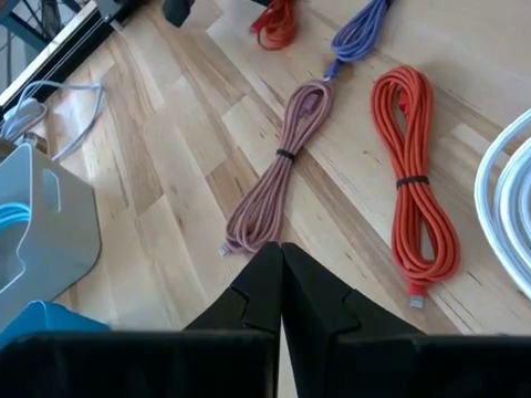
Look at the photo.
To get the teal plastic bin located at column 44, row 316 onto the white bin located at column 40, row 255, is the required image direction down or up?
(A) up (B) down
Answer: A
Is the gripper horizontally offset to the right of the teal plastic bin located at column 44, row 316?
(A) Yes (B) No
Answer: A
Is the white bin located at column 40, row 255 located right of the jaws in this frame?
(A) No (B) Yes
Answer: A
